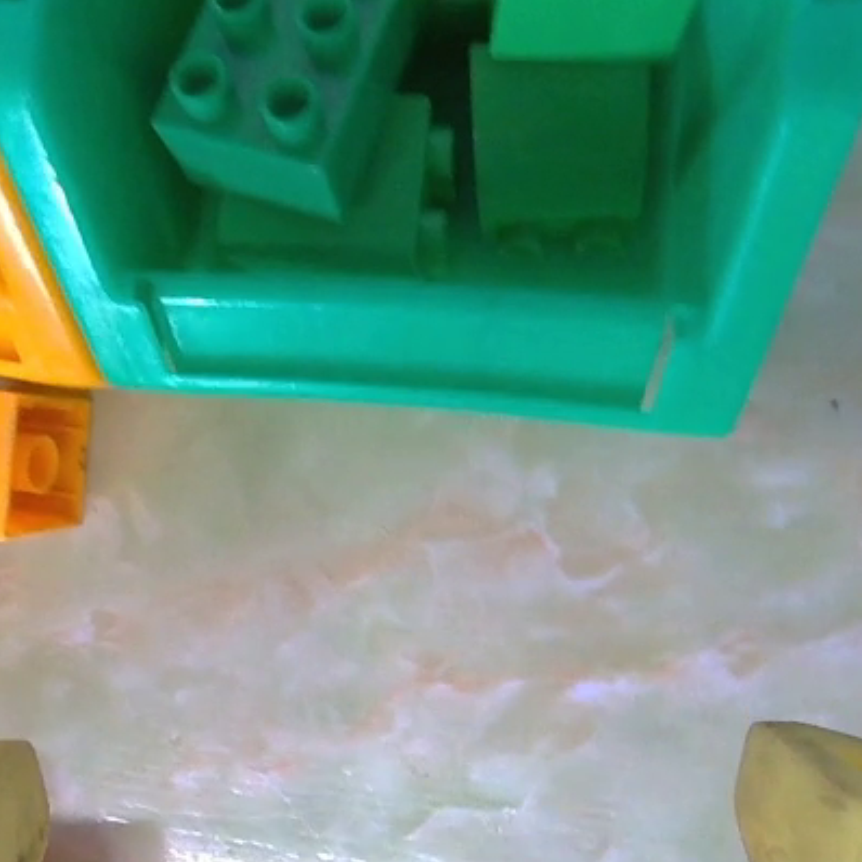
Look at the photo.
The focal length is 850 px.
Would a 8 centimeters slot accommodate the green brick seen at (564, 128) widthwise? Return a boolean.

true

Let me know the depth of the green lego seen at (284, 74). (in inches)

about 5.3 inches

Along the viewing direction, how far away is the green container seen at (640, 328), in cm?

about 13.9 centimeters

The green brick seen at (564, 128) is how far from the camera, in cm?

about 15.4 centimeters

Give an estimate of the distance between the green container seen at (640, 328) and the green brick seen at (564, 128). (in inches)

about 1.7 inches

